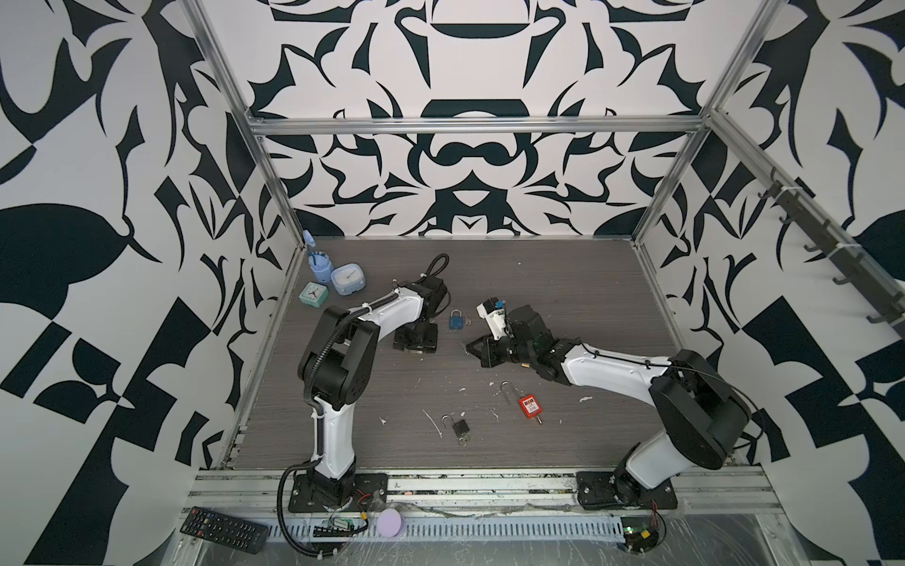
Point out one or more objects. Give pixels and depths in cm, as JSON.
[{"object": "black remote control", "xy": [244, 535], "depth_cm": 68.7}, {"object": "red safety padlock", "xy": [529, 403], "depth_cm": 86.2}, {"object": "blue pen holder", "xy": [321, 266], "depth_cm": 106.1}, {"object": "aluminium frame corner post", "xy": [256, 139], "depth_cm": 97.0}, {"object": "green small clock", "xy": [312, 294], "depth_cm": 105.7}, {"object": "small black padlock", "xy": [461, 428], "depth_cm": 83.9}]
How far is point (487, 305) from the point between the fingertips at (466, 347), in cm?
12.9
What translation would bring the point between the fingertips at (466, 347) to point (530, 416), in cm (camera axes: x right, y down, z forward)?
15.0, 16.3, -1.5
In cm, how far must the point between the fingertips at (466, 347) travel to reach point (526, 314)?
22.3
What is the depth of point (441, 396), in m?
0.900
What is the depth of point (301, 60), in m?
0.847
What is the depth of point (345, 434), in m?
0.620
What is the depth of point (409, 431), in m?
0.842
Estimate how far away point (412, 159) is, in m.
1.060
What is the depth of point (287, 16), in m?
0.781
